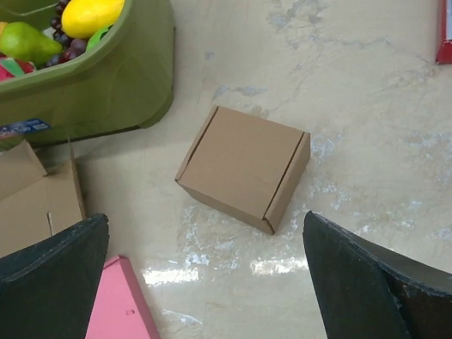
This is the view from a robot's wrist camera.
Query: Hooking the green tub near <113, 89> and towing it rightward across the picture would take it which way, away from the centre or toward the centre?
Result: Toward the centre.
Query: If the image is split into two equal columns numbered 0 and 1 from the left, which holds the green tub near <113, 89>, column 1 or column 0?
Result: Column 0.
